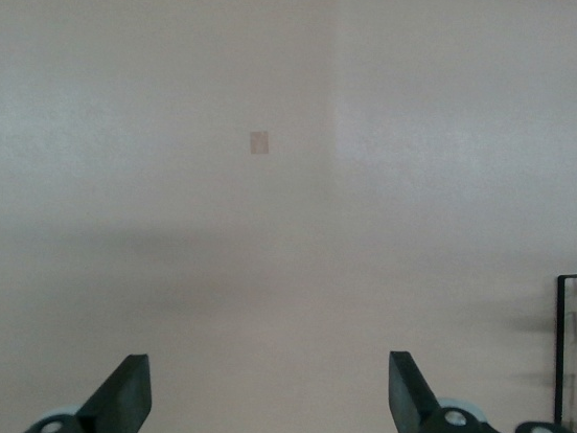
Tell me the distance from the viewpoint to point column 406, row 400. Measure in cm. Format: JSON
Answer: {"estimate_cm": 12.4}
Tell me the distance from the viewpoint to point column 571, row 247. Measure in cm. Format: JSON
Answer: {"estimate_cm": 54.5}
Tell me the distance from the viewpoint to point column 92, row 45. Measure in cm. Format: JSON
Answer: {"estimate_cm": 54.2}
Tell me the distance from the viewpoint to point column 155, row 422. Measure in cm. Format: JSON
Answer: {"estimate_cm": 57.5}
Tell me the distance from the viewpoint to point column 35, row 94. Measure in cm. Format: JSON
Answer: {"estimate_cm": 54.9}
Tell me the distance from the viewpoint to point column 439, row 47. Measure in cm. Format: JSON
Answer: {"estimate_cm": 53.1}
